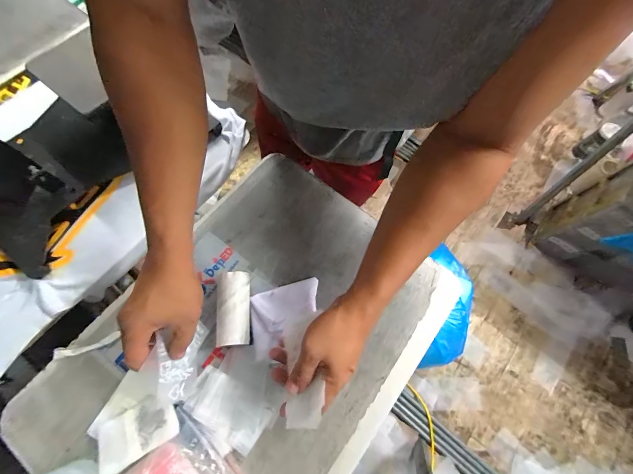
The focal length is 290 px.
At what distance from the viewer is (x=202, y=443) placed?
14.66 inches

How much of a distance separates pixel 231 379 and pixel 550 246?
1490 mm

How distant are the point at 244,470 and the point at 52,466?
0.25 meters

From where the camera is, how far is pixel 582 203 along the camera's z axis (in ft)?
3.65

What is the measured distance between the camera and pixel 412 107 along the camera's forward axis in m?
0.33

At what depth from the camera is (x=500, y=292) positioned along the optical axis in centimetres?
129.0

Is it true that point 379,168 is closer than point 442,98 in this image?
No

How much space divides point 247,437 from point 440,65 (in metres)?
0.47

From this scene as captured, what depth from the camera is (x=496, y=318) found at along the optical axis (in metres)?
1.26

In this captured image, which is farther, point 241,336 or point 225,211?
point 225,211

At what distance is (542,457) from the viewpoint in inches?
42.59

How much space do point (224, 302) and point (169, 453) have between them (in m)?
0.19

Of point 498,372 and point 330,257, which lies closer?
point 330,257

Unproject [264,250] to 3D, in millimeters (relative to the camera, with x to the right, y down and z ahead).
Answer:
(-84, 22, 472)

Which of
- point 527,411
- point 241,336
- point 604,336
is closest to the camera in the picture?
point 241,336

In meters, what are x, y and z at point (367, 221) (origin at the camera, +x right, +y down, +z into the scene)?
(0.086, -0.026, 0.489)

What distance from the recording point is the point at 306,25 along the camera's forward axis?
0.922 feet

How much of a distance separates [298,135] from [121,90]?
1.130ft

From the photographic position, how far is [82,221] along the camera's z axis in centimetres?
47.3

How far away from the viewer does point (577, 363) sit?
121.6 cm

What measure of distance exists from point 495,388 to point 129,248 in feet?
4.47

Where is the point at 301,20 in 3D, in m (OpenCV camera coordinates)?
(-0.014, -0.206, 0.278)

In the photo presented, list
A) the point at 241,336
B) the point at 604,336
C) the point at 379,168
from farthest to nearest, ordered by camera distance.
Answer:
1. the point at 604,336
2. the point at 379,168
3. the point at 241,336
